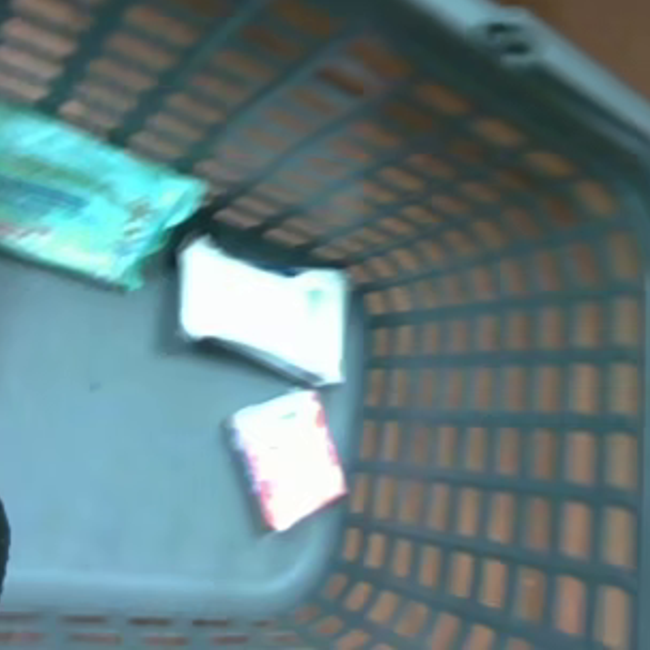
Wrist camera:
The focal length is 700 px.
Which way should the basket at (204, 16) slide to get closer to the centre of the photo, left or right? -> right
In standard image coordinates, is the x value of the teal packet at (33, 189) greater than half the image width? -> no
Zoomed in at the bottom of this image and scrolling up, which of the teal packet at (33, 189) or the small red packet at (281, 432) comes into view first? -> the small red packet
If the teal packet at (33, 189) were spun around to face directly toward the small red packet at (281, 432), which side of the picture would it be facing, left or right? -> right
